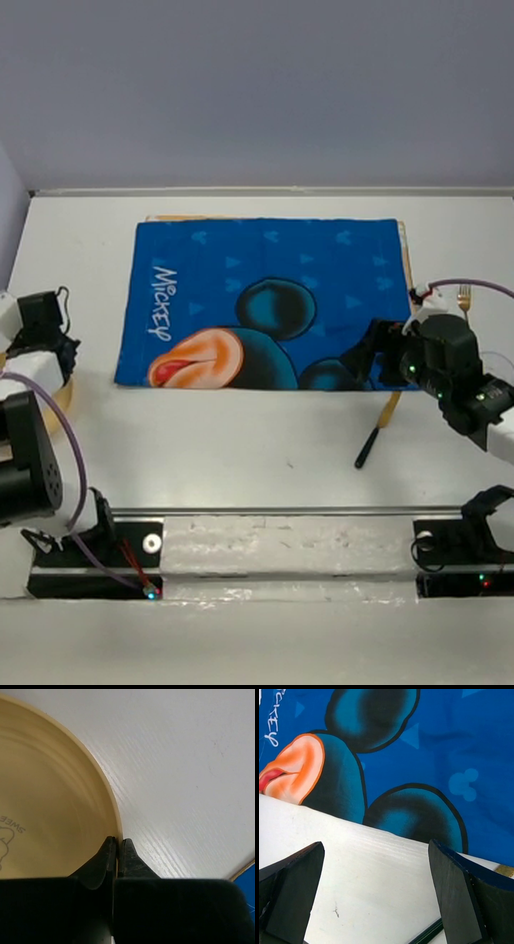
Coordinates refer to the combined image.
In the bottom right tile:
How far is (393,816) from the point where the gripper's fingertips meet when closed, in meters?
0.13

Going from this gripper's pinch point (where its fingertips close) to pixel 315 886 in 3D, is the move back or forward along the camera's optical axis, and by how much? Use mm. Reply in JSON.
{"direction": "back", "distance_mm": 20}

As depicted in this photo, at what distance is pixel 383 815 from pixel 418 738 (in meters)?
0.11

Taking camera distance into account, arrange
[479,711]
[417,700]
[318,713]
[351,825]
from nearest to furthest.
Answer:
[479,711] → [417,700] → [351,825] → [318,713]

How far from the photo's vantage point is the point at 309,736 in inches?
14.44

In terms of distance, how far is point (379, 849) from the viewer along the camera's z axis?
0.28m

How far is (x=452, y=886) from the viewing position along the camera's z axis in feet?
0.33

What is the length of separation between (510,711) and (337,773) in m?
0.24

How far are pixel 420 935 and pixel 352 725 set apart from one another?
304 mm

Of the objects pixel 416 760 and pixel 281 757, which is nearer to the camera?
pixel 416 760

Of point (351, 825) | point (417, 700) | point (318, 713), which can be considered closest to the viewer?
point (417, 700)

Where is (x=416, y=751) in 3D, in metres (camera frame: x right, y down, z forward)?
(0.037, -0.082, 0.268)

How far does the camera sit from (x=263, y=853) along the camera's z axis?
41.1 centimetres

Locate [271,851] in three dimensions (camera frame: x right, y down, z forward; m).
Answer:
(-0.224, 0.068, 0.400)

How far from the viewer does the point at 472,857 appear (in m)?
0.23

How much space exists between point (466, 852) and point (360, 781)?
0.565 feet

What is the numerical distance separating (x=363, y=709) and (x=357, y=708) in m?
0.01

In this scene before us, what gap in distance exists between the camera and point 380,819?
0.934 ft

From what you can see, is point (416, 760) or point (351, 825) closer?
point (416, 760)

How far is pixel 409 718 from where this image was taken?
27.4cm

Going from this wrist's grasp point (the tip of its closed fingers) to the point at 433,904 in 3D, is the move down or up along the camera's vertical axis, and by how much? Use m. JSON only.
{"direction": "down", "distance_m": 0.082}

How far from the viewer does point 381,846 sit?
284 mm

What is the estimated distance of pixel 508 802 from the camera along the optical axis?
21.2cm

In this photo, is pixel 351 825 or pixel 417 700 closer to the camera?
pixel 417 700

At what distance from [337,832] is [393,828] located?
0.10 m

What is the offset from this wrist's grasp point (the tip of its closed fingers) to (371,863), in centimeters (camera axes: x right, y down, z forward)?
(-1.3, 4.5, 14.1)

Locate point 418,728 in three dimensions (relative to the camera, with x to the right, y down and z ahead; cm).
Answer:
(4.1, -11.2, 26.8)
